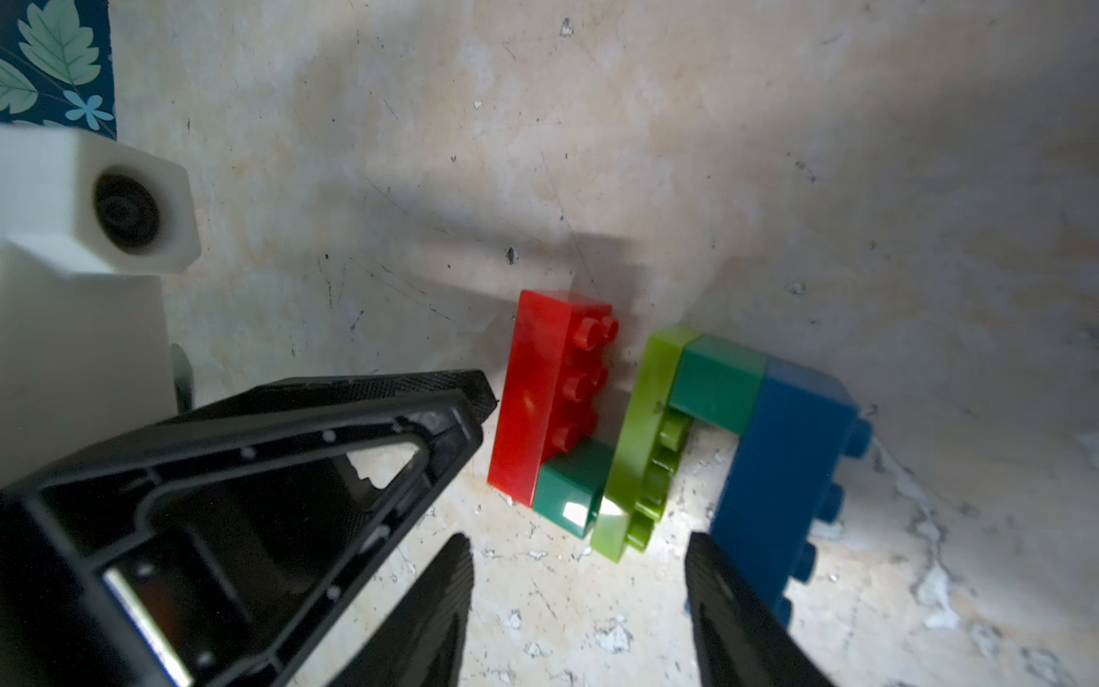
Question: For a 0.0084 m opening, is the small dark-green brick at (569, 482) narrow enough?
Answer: no

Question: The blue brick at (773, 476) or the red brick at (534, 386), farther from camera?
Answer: red brick

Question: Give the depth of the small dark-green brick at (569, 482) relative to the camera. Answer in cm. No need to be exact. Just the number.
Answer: 12

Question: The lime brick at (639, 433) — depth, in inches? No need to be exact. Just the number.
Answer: 4

